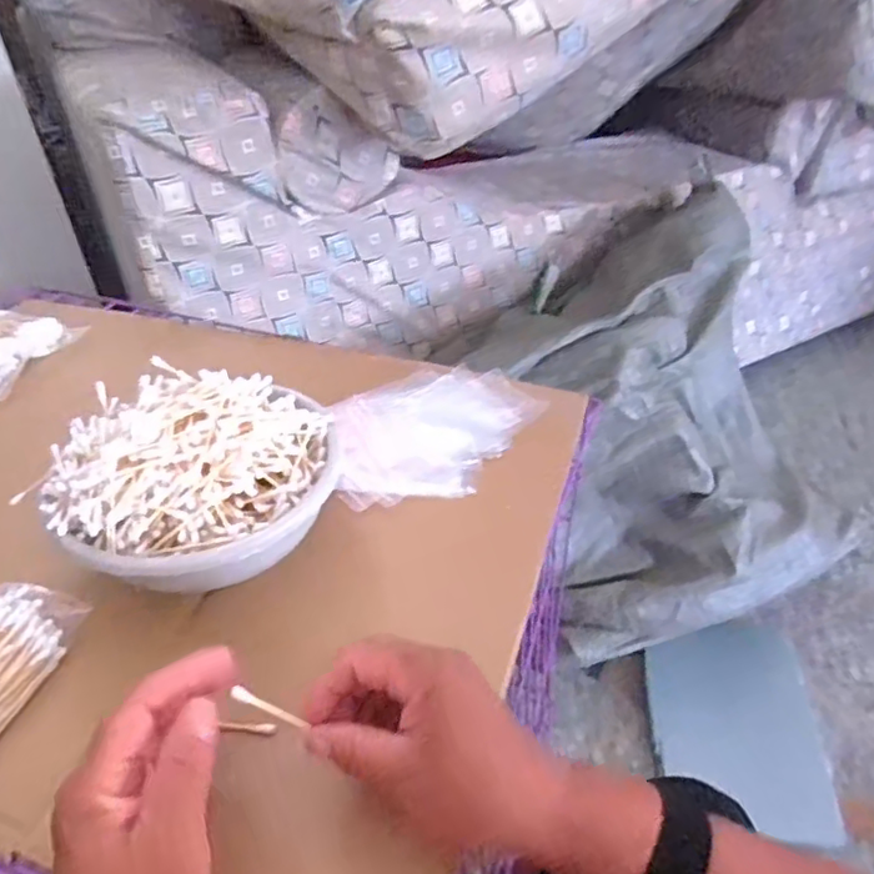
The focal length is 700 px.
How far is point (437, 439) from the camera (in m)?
0.565
